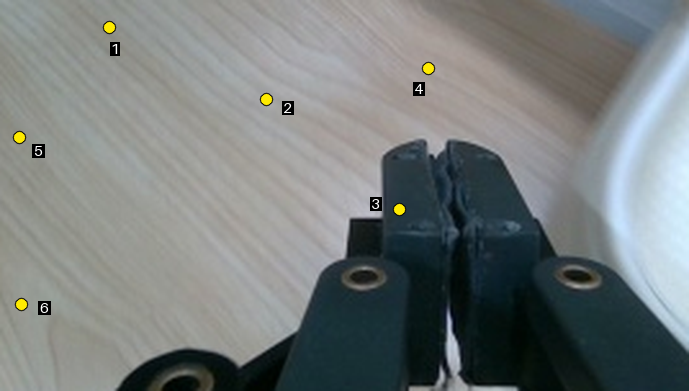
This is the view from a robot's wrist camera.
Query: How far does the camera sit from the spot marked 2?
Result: Maybe 21.0 centimeters.
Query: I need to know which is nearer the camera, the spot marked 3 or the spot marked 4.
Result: The spot marked 3 is nearer the lens.
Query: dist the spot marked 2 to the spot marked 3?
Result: About 13.6 centimeters.
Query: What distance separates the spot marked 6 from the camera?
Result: Roughly 19.2 centimeters.
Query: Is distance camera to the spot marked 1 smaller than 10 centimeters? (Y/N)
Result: N
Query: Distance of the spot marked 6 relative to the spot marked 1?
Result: About 11.6 centimeters, straight-line.
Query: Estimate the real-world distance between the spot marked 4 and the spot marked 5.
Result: roughly 15.7 centimeters
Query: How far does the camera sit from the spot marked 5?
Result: Around 22.2 centimeters.
